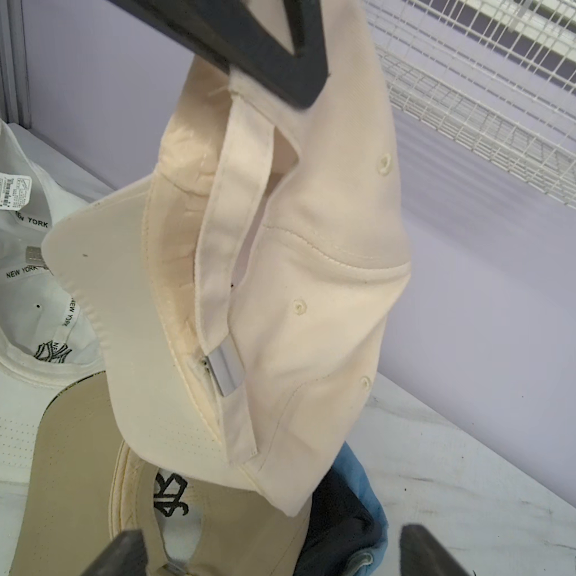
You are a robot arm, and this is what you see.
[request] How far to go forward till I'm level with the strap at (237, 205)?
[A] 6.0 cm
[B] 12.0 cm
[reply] A
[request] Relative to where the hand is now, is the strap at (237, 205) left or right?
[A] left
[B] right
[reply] A
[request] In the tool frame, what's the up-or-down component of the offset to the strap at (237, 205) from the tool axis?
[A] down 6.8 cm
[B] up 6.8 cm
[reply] B
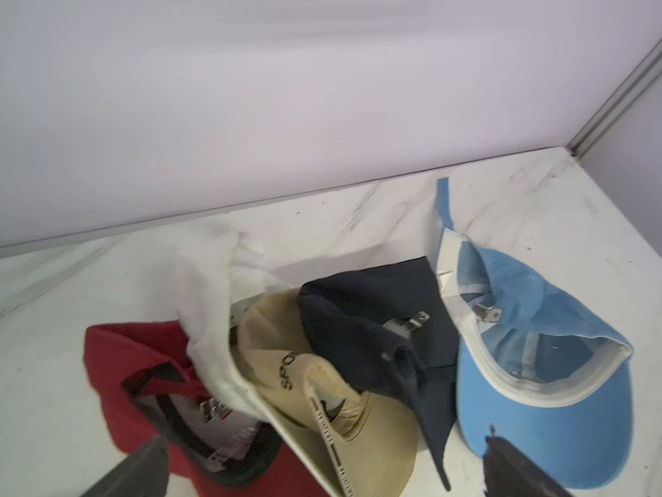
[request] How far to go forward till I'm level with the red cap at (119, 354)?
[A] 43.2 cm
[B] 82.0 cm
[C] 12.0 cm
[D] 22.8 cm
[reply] C
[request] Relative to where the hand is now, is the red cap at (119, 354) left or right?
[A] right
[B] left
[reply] B
